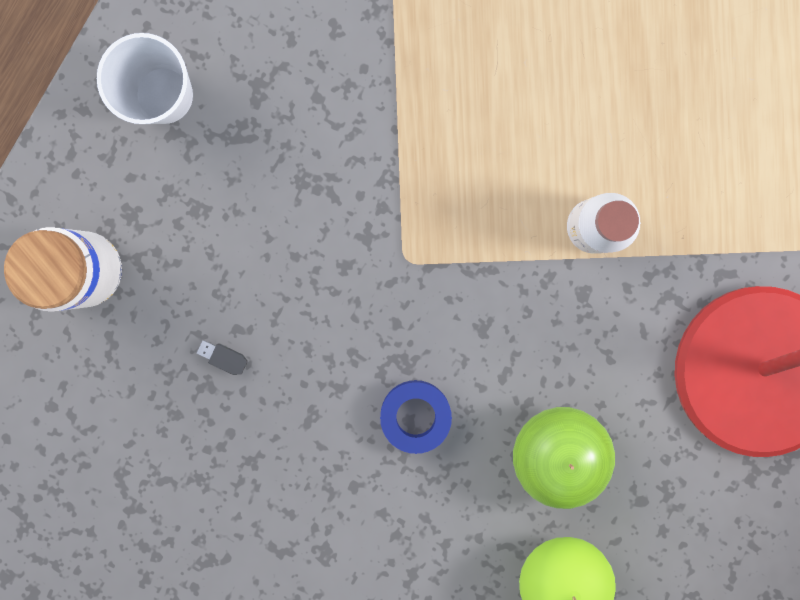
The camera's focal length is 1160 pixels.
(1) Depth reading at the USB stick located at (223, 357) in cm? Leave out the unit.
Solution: 94.7
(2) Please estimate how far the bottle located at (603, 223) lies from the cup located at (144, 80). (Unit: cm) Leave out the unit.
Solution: 39.0
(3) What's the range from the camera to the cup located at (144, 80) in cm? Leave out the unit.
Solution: 94.6
